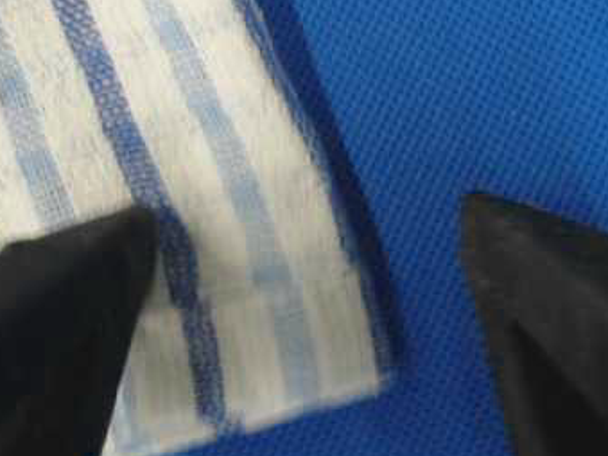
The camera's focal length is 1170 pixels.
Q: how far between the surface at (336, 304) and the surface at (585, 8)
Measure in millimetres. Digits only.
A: 54
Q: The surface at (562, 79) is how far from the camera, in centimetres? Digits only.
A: 16
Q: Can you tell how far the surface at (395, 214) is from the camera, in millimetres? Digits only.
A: 159
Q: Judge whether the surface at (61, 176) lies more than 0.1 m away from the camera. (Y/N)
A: Y.
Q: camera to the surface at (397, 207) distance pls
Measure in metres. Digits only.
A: 0.16
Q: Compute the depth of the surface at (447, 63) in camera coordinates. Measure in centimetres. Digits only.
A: 16
